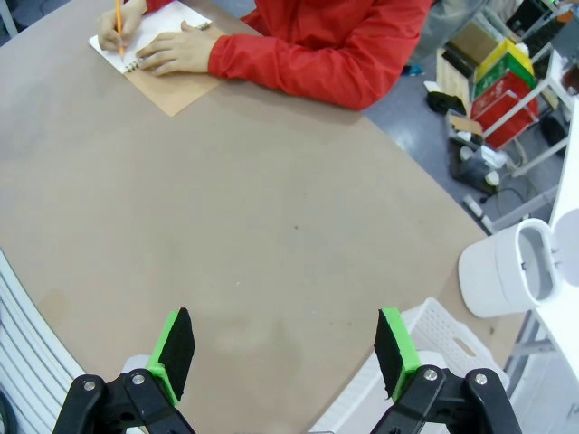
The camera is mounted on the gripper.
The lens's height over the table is 17 in.
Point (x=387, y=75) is 3 in above the table.
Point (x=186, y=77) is 0 in above the table.
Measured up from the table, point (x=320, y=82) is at 2 in.
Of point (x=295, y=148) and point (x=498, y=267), point (x=295, y=148) is lower.
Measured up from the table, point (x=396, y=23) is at 6 in.
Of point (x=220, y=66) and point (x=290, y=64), point (x=220, y=66) is lower.
